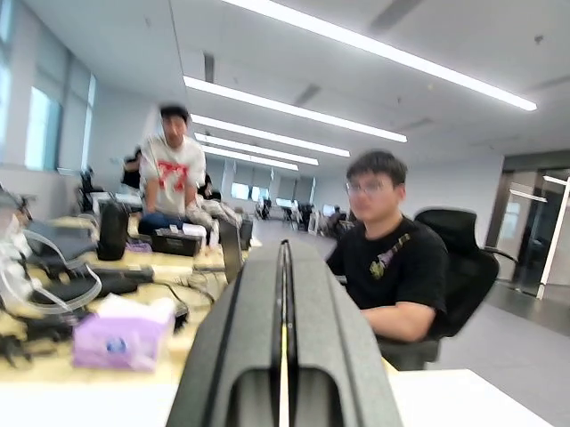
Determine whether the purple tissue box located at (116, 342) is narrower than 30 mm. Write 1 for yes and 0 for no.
0

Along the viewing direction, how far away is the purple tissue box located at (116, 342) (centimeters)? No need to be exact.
41

